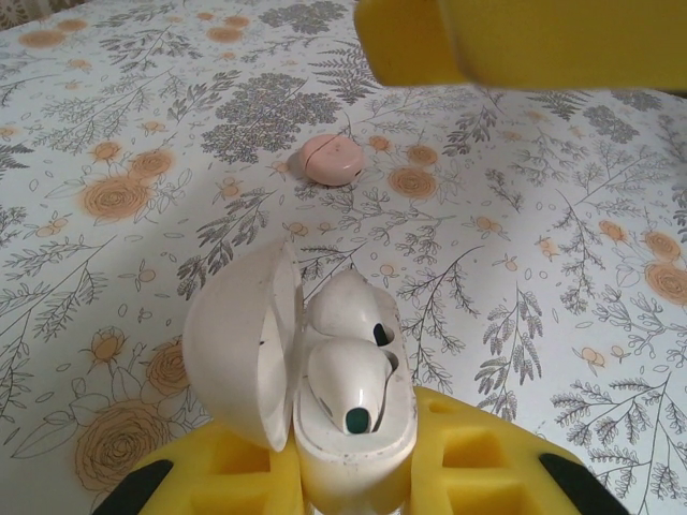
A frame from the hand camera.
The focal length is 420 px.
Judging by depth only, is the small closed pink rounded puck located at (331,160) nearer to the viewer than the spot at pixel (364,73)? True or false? True
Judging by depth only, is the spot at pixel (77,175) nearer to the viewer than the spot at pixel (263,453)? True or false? False
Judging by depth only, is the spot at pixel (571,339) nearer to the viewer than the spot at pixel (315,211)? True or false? True
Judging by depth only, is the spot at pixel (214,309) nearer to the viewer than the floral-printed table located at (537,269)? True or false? True
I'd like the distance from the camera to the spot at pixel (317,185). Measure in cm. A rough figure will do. The depth is 32 centimetres.
